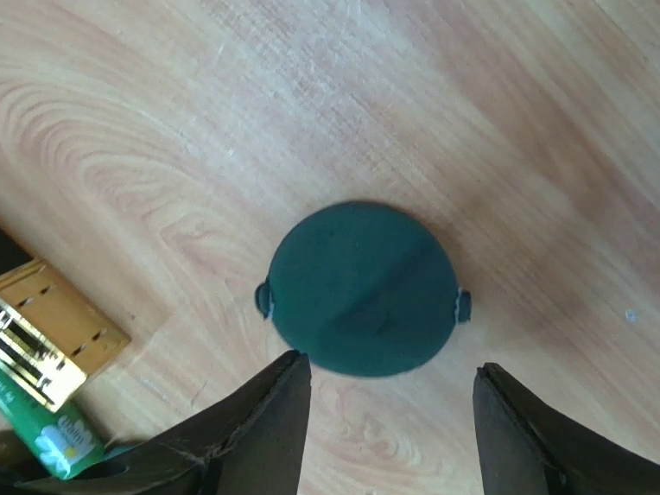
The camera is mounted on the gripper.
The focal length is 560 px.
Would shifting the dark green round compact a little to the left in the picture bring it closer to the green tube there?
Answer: yes
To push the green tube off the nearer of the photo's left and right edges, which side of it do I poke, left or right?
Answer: right
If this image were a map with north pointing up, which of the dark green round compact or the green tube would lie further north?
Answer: the dark green round compact
